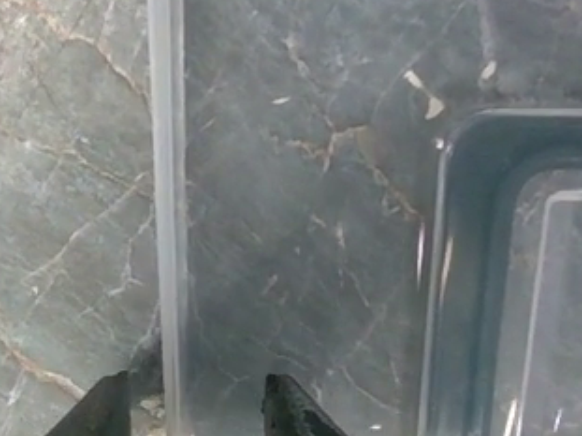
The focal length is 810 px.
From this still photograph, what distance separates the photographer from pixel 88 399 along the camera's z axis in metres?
0.123

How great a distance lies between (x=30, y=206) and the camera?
0.467ft

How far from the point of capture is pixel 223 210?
144 mm

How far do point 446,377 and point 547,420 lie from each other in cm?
2.1

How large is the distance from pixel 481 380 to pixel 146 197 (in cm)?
7.0

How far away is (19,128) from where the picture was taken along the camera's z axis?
139mm

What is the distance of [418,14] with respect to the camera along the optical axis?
0.138 metres

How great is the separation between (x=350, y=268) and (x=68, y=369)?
0.057 meters

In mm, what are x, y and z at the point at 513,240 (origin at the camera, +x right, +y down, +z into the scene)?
(39, 4, 147)

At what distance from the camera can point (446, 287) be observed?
0.148 meters

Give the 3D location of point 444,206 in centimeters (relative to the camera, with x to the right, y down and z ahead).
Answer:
(2.6, -0.2, 14.5)

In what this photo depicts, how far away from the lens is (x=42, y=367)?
0.149m

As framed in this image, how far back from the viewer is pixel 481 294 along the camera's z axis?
0.489ft

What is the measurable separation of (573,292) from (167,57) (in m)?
0.083

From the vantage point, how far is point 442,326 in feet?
0.492

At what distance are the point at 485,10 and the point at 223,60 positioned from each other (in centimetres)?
4.3

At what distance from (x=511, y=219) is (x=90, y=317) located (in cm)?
7.7

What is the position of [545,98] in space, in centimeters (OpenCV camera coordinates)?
(4.2, -1.9, 14.2)
